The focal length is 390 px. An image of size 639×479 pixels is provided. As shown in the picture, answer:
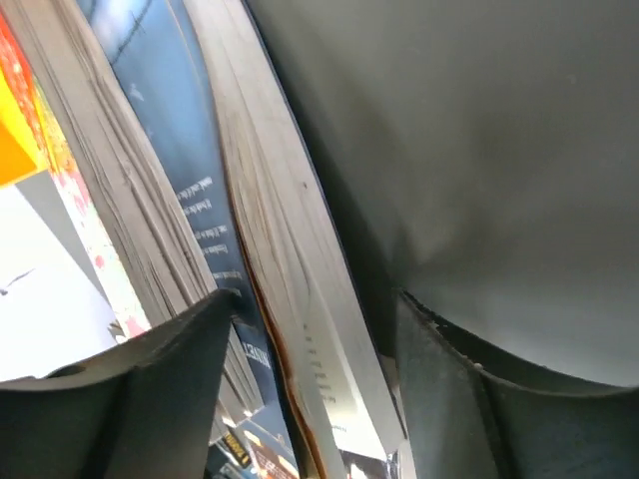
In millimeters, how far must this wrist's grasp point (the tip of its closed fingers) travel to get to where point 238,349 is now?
39

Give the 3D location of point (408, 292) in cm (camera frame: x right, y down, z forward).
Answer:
(3.1, 1.8, 13.8)

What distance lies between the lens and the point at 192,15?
0.374ft

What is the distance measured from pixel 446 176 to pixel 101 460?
0.100 meters

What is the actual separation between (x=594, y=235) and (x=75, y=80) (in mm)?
179

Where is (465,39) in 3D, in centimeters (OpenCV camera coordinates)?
(3.2, -4.5, 8.6)

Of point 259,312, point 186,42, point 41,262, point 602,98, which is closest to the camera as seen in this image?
point 602,98

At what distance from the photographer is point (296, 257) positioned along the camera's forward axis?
124 millimetres

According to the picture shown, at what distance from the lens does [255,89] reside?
0.116m

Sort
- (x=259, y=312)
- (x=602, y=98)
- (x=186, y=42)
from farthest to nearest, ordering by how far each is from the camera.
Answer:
(x=259, y=312), (x=186, y=42), (x=602, y=98)

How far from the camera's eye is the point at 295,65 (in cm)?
12.0

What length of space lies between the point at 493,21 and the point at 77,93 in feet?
0.479

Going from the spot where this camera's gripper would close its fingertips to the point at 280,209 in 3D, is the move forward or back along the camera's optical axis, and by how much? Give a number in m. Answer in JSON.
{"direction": "back", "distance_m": 0.029}

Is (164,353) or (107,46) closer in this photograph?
(164,353)

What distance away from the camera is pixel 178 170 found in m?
0.144

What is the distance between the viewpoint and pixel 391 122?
11.0 centimetres

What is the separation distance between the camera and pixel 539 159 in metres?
0.090

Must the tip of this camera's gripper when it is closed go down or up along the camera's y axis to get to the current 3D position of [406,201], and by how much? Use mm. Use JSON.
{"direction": "up", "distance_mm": 33}

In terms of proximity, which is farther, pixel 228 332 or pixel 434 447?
pixel 228 332

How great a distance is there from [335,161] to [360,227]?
27 millimetres

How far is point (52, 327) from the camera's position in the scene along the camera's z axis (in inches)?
27.64

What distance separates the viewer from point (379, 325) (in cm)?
17.4

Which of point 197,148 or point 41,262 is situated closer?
point 197,148

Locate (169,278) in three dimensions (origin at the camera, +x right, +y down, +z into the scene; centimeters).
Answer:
(-6.0, 1.4, 15.7)

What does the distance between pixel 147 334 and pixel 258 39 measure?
89 millimetres

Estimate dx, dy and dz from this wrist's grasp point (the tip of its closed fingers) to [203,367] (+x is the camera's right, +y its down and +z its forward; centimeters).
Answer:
(-2.9, 1.5, -3.8)

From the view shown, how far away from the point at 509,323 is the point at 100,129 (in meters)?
0.164
